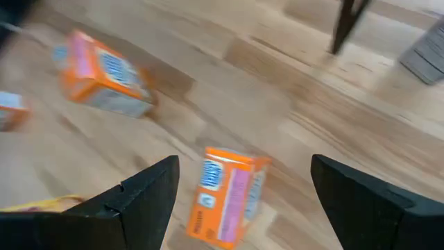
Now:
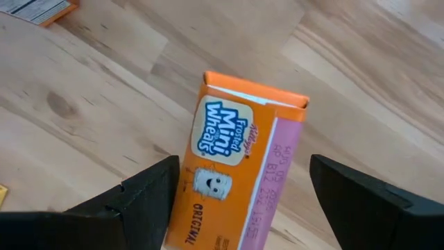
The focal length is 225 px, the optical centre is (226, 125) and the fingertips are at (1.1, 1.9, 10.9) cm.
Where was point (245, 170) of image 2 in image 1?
[221, 193]
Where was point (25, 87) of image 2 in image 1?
[122, 152]
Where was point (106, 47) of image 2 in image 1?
[171, 128]
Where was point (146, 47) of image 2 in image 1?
[192, 128]
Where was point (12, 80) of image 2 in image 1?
[116, 149]
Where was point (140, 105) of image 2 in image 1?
[185, 164]
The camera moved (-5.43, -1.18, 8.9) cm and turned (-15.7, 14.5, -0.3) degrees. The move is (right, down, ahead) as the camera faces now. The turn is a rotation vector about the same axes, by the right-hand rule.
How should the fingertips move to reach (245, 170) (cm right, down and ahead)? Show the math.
Same point in image 1: (221, 193)
Lens distortion: small
Corrected for the turn = (221, 193) rotated by (15.7, -14.5, 0.3) degrees = (163, 130)
Disparity in x = 163 - 245 = -82 px
Pixels from centre = 163 - 226 = -63 px
Depth = (focal length * move right - pixels from centre * move ahead) / disparity = (225 * (-5.43) - (-63) * 8.9) / (-82) = (-1221.75 - (-560.7)) / (-82) = -661.05 / (-82) = 8.1 cm
Right of the camera = (x - centre x) * depth / focal length = (245 - 226) * 8.1 / 225 = 0.7 cm
Down from the camera = (y - centre y) * depth / focal length = (170 - 125) * 8.1 / 225 = 1.6 cm
From the fingertips = (right, down, depth) - fingertips = (0.7, 1.6, 8.1) - (1.1, 1.9, 10.9) = (-0.4, -0.3, -2.8) cm
Is that point where the fingertips would close? maybe
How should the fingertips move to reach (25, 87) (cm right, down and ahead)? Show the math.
Same point in image 1: (122, 152)
Lens distortion: small, but the point shifts too little to triangulate reliably
Depth by eye: about 21.3 cm
Right of the camera: about -19.3 cm
Down from the camera: about -3.7 cm
From the fingertips = (right, down, depth) - fingertips = (-19.3, -3.7, 21.3) - (1.1, 1.9, 10.9) = (-20.4, -5.6, 10.4) cm
Is that point where the fingertips would close? no
